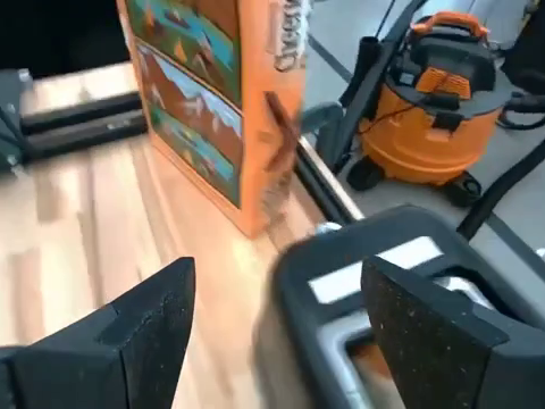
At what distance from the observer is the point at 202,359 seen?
0.312m

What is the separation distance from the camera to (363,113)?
1.403 metres

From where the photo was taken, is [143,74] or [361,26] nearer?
[143,74]

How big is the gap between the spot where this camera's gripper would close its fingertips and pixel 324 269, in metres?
0.088

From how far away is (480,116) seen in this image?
125.5cm

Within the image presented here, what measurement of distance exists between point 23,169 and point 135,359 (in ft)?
1.553

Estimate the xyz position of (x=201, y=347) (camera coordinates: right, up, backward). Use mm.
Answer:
(-62, -125, -318)

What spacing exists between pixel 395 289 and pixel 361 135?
1.517 meters

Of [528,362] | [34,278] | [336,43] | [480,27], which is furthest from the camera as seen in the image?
[336,43]

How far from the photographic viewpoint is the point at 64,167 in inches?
17.37

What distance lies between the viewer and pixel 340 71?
2.084 meters

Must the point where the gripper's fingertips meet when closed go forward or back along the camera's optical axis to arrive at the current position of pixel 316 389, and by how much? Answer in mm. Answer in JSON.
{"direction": "forward", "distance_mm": 56}

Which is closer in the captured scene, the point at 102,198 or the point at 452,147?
the point at 102,198

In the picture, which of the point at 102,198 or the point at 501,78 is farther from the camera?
the point at 501,78

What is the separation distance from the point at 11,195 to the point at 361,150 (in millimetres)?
1381

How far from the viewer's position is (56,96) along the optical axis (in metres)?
0.527

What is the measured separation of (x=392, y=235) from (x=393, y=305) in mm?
124

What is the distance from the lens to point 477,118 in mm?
1259

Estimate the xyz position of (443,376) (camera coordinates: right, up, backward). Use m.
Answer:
(0.033, -0.033, -0.073)

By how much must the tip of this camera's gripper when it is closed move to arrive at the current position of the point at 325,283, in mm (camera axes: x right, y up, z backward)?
(23, -21, -80)

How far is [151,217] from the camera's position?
0.402 m

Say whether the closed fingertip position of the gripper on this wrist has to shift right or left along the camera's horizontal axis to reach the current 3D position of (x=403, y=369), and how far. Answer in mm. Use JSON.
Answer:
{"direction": "right", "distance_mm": 27}

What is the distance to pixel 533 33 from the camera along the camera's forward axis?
1893 millimetres

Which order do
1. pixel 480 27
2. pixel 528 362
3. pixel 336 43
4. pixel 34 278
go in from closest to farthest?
1. pixel 528 362
2. pixel 34 278
3. pixel 480 27
4. pixel 336 43

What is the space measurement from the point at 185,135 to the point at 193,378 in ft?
0.759

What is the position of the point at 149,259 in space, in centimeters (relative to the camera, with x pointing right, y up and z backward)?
(-12.6, -5.6, -36.9)

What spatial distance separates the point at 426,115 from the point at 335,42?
1231 mm
